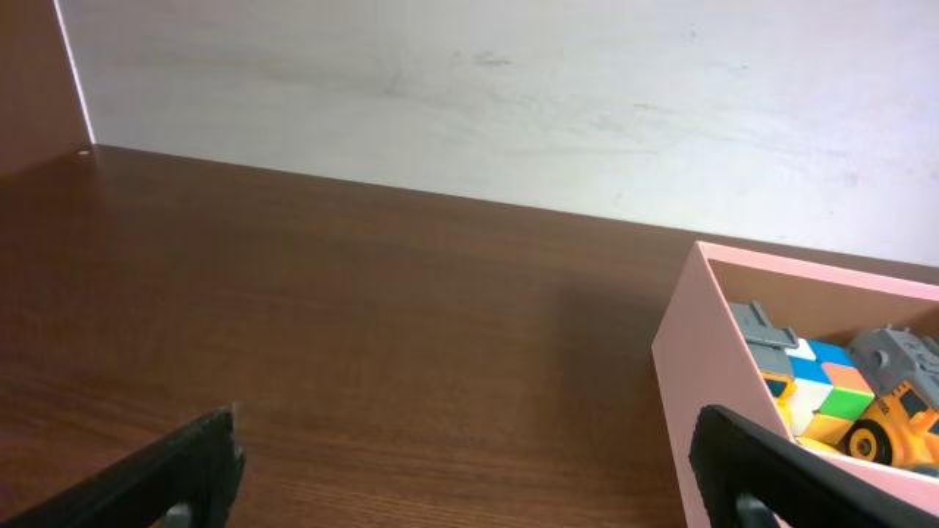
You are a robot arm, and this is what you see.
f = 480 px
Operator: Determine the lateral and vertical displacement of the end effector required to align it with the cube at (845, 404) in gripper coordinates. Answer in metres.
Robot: right: 0.244 m, down: 0.143 m
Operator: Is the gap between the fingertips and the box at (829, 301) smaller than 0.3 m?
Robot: no
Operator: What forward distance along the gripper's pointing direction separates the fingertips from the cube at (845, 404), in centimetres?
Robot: 16.5 cm
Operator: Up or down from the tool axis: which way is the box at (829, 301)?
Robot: down
